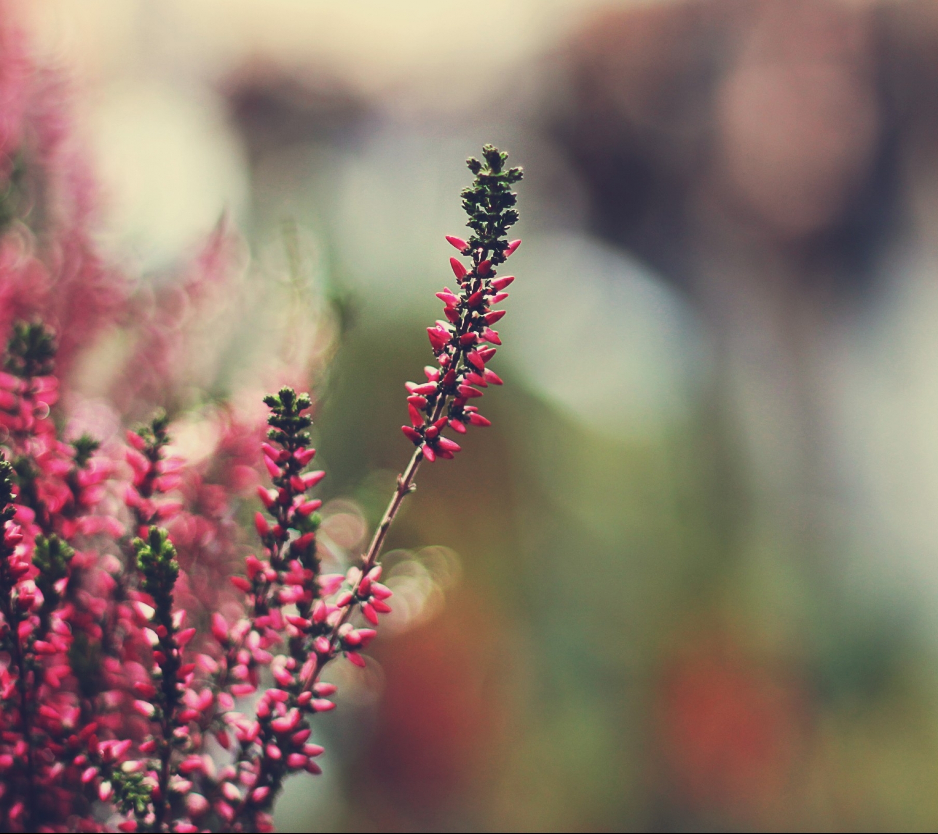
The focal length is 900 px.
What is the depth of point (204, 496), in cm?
17.4
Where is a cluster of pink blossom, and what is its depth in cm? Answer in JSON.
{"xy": [468, 317], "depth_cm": 13.7}
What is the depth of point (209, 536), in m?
0.17
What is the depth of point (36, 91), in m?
0.20
